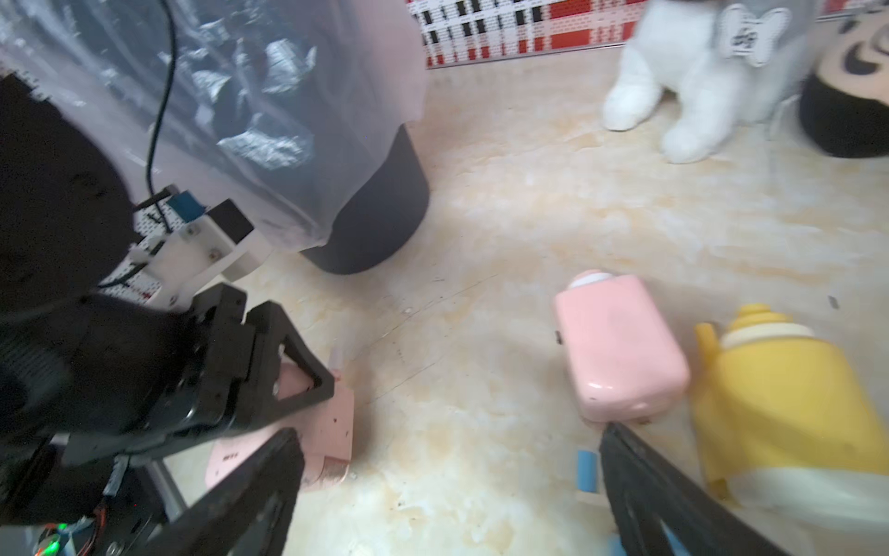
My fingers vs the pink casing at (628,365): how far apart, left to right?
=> right 9.4 cm
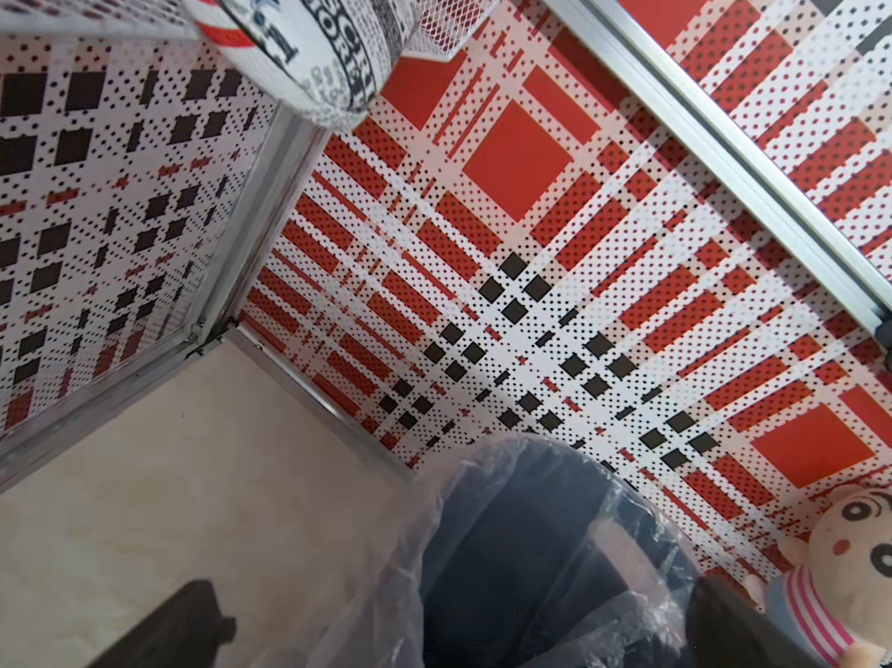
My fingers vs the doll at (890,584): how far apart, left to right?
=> right 33.2 cm
